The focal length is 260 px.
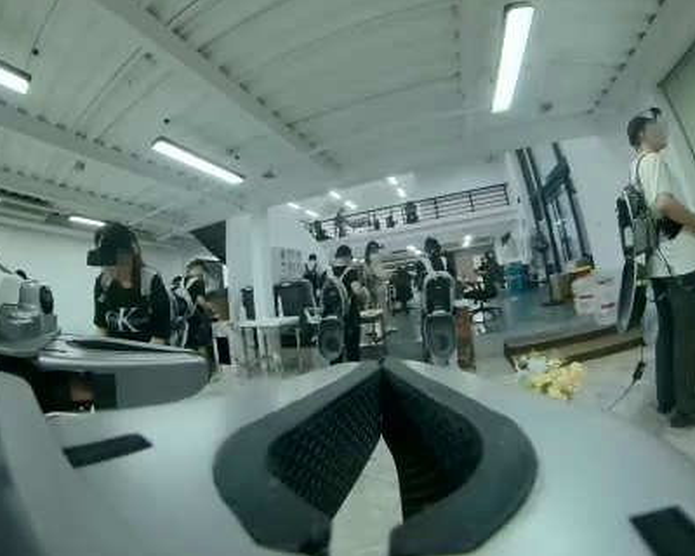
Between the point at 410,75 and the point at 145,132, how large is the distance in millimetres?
2731

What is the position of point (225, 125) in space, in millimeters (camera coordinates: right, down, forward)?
(-1297, -1491, 2302)

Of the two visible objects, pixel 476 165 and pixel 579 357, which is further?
pixel 476 165

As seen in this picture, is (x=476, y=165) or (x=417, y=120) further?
(x=476, y=165)

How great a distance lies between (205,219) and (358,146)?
128.40 inches

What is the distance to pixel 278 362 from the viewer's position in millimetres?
3561

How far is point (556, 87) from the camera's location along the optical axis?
5.859 feet

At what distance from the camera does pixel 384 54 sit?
1571mm

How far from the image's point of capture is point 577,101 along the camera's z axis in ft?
6.433

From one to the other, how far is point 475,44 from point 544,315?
3.594 metres

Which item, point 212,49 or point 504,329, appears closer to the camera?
point 212,49

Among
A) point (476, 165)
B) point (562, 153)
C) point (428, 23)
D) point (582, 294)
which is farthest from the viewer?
point (476, 165)

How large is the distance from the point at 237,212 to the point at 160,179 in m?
1.470

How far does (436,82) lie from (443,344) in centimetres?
256.5

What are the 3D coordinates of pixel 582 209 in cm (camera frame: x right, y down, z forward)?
(394.5, -101.6, 327.6)

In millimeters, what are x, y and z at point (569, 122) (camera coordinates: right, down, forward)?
(2890, -1950, 2314)

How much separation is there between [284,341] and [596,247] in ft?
17.089

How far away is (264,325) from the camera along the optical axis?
3.490 m

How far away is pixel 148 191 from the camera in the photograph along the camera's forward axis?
350.0 cm

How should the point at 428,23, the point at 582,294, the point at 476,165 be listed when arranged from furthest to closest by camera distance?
the point at 476,165 > the point at 582,294 > the point at 428,23

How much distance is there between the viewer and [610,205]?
2.494m

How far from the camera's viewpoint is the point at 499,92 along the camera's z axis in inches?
63.17

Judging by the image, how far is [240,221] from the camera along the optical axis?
459.0 centimetres
